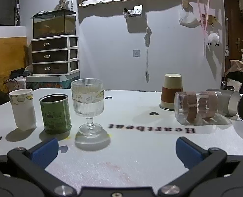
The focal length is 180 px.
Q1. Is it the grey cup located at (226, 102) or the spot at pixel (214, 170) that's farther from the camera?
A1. Looks like the grey cup located at (226, 102).

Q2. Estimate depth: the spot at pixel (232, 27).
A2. Somewhere near 9.0 feet.

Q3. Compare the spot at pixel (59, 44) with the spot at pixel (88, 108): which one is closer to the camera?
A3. The closer one is the spot at pixel (88, 108).

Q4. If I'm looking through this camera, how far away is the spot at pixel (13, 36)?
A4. That's 4.3 feet.

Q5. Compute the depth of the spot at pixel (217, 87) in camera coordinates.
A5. Maybe 4.1 feet.

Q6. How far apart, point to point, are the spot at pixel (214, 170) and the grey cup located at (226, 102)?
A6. roughly 1.5 feet

